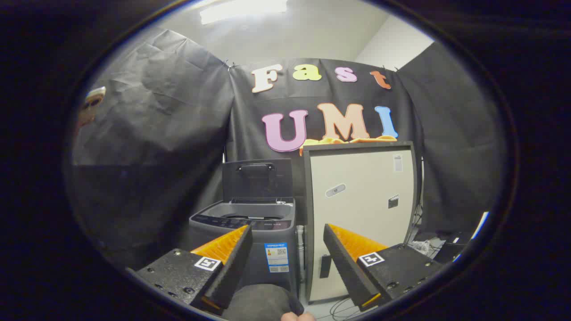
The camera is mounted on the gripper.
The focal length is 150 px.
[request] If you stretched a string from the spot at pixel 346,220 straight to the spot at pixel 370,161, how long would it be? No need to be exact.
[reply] Just about 20 centimeters.
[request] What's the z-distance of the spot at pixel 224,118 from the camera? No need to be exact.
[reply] About 81 centimeters.
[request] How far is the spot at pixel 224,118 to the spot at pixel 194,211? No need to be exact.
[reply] roughly 65 centimeters
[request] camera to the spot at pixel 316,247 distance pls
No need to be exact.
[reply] Roughly 34 centimeters from the viewpoint.
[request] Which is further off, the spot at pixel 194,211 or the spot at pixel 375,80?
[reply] I think the spot at pixel 375,80.
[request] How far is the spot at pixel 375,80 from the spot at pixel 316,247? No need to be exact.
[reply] About 145 centimeters apart.
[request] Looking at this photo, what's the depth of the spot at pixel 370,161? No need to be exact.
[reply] 36 centimeters.
